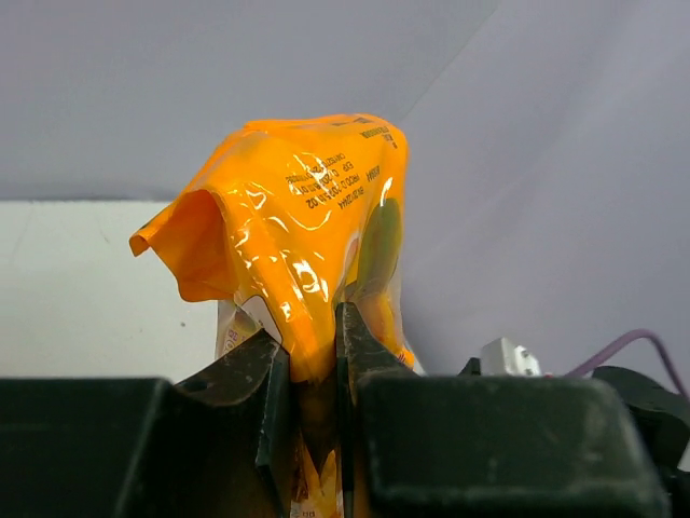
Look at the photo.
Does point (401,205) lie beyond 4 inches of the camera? yes
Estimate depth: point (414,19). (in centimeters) Maybe 61.5 centimeters.
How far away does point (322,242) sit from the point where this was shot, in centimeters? That's 11.8 centimeters.
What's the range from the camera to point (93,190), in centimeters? Looks like 60.6 centimeters.
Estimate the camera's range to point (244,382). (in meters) Close to 0.078 meters.
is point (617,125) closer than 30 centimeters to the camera no
